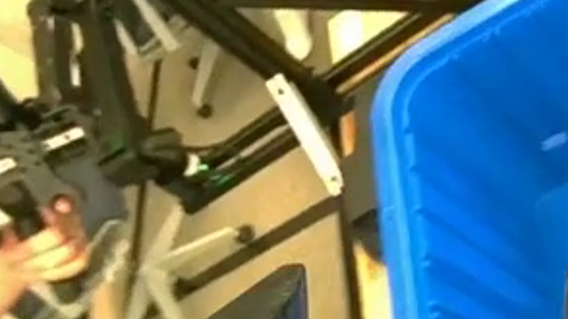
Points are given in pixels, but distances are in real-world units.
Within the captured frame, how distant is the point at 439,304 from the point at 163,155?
0.552m

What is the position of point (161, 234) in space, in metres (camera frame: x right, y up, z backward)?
(-0.421, -0.268, -2.320)

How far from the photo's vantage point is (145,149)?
2.682ft

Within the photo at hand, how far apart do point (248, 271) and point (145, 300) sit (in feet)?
1.275

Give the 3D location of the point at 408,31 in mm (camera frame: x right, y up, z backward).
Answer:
(145, 147, -719)

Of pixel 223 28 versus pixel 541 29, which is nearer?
pixel 541 29

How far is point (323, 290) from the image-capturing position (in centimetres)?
177.7

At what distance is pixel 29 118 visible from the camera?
739 millimetres

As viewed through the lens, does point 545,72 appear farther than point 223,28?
No

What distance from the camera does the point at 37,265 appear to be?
27.15 inches

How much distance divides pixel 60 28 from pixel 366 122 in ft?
1.327

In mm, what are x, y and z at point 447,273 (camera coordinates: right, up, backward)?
(97, -68, -362)

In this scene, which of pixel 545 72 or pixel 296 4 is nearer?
pixel 545 72

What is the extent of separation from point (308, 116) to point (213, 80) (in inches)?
84.93

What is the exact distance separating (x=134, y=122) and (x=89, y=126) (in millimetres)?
66

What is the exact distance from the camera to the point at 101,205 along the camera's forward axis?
6.051ft

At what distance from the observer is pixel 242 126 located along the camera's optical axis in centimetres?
87.5

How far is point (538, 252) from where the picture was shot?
0.468 metres

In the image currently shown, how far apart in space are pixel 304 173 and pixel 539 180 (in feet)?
5.376

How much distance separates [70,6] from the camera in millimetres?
832

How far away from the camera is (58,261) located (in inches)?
27.28
